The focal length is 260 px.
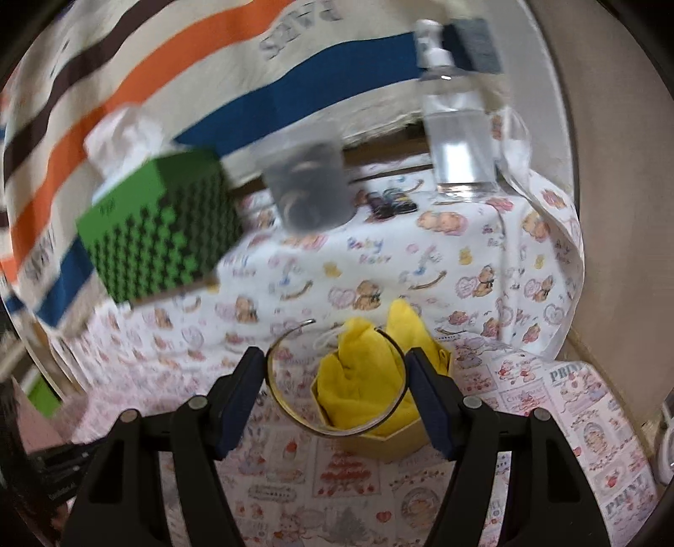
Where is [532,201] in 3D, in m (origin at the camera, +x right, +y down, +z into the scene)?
(0.197, -0.082, 0.192)

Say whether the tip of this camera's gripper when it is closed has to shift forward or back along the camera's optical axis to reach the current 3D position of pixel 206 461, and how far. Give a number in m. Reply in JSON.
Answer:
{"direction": "back", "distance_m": 0.081}

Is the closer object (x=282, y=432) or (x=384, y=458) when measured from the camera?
(x=384, y=458)

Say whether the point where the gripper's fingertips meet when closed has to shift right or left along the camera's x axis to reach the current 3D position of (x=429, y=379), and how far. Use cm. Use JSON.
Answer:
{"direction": "right", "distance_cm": 3.4}

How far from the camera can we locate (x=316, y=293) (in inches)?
10.34

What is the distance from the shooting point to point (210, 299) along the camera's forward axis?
0.877 ft

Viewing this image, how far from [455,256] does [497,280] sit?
68 mm

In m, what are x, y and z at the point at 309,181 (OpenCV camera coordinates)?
(-0.023, -0.094, 0.225)

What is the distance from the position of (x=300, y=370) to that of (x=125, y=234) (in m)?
0.253

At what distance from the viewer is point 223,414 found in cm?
6.7

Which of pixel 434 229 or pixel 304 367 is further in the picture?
pixel 304 367

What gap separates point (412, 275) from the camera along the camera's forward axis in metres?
0.237

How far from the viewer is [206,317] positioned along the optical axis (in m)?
0.280

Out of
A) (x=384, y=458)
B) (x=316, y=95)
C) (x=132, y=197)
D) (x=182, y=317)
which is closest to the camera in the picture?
(x=384, y=458)

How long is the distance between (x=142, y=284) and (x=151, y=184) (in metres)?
0.120

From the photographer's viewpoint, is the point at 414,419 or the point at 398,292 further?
the point at 398,292

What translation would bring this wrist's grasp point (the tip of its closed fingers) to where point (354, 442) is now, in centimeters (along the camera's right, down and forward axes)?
(1.3, 8.1, 3.6)

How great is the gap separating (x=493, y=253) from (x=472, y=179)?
0.086 meters

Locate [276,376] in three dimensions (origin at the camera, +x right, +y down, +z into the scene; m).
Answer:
(-0.069, 0.110, 0.286)

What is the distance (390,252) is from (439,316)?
0.324 ft

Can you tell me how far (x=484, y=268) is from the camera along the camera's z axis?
0.238 meters

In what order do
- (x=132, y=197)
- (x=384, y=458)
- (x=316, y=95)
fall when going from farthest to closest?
(x=316, y=95) > (x=132, y=197) > (x=384, y=458)

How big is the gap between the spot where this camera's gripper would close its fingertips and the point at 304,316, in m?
0.150

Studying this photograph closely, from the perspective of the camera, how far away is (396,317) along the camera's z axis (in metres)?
0.228

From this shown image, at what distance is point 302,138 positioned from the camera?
200 millimetres

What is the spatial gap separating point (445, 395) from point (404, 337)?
15.5 cm

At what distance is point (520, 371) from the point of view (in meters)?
0.201
